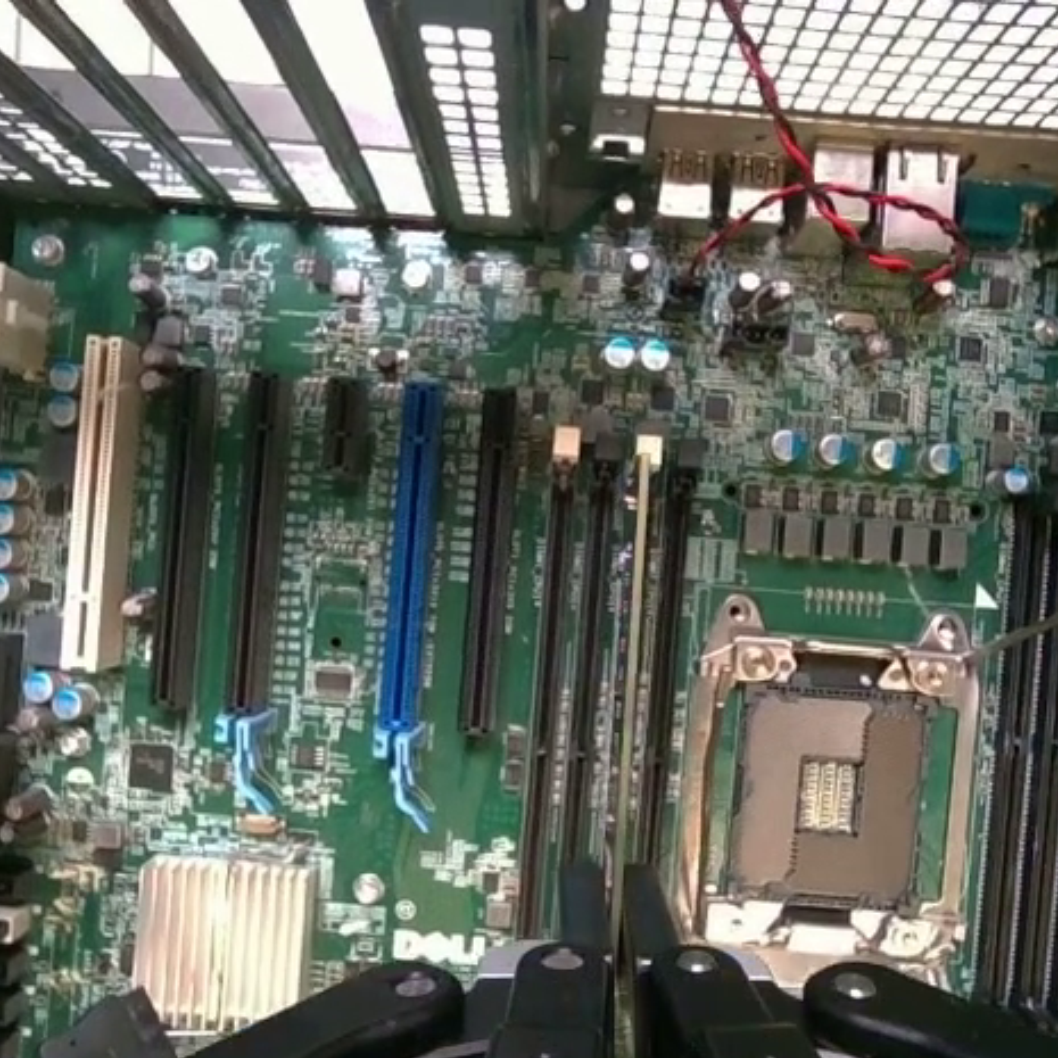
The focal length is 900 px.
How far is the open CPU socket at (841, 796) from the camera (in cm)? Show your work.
Actual size ≈ 7.8 cm
Endpoints: (681, 785), (967, 806)
Size in pixels = √((967 - 681)² + (806 - 785)²) = 287 px
Depth = focal length · actual size / size in pixels = 900 · 7.8 / 287 = 24.5 cm
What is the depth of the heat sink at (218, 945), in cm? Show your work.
Actual size ≈ 4.6 cm
Endpoints: (134, 938), (311, 953)
Size in pixels = √((311 - 134)² + (953 - 938)²) = 178 px
Depth = focal length · actual size / size in pixels = 900 · 4.6 / 178 = 23.3 cm
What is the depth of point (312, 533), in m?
0.24
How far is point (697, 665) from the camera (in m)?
0.24
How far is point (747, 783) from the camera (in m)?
0.24
